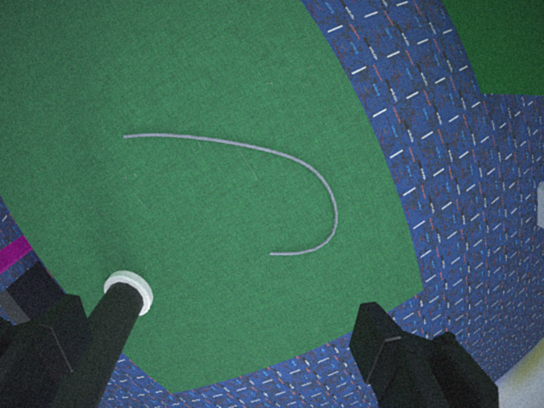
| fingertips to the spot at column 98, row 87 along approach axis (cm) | 28.9 |
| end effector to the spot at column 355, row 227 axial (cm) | 29.9 |
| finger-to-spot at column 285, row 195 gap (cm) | 30.5 |
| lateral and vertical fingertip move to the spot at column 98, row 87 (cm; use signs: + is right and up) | (-20.4, +15.0) |
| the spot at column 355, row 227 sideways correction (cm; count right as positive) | +18.5 |
